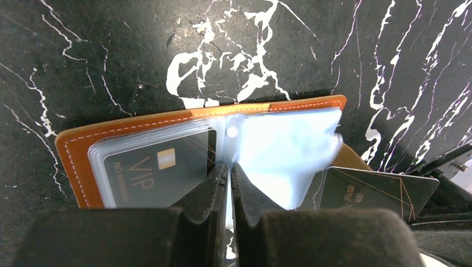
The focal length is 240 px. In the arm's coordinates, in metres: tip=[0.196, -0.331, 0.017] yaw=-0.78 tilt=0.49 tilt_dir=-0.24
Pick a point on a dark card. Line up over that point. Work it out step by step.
Dark card: pixel (358, 188)
Where the gripper would land: (226, 161)
Offset right in the picture ≈ 0.063 m
Offset up in the picture ≈ -0.005 m
Picture right, in the arm's axes = (cos(yaw), sin(yaw)) = (cos(-0.78), sin(-0.78)) = (0.711, -0.703)
Picture up, in the arm's axes = (-sin(yaw), cos(yaw)) = (0.703, 0.711)
Move = offset right × picture right + offset up × picture up = 0.063 × (0.711, -0.703) + (-0.005) × (0.703, 0.711) = (0.041, -0.048) m
New position = tip + move = (0.196, -0.331) + (0.041, -0.048) = (0.237, -0.379) m
Length of the move = √(0.041² + (-0.048)²) = 0.063 m
Already lined up (within 0.02 m)? 0.063 ≥ 0.02, so no
